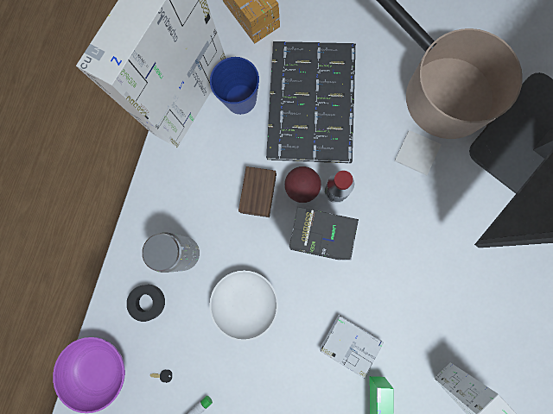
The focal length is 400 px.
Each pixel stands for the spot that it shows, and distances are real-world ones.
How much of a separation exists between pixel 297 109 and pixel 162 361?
0.533 meters

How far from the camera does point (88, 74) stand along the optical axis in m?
0.515

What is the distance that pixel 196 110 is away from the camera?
77.0 centimetres

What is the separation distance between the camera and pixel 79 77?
1.507 m

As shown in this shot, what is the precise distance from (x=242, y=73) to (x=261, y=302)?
0.428m

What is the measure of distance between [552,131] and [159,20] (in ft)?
2.261

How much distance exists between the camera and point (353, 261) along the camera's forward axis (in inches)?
28.79

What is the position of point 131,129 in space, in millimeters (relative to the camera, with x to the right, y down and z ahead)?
(-537, -287, 1469)

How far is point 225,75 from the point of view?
0.740 metres

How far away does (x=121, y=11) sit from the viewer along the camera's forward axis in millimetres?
511

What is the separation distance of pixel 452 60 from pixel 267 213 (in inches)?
18.44

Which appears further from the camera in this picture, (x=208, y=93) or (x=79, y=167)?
(x=79, y=167)

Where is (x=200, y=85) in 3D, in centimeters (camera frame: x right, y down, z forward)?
(-14.1, -22.3, 72.9)

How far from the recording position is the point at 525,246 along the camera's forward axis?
72.1 cm

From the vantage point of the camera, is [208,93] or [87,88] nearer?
[208,93]

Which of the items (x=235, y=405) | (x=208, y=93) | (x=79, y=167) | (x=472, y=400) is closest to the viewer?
(x=472, y=400)

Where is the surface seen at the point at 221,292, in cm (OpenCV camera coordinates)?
(-10.0, 15.7, 72.1)

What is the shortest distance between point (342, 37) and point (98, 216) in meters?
1.070

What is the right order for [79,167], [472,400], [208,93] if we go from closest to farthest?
[472,400], [208,93], [79,167]

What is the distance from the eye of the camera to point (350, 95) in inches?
29.85

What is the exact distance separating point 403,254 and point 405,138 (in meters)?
0.219

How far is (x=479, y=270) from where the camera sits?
719 mm

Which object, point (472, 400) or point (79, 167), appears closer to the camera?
point (472, 400)
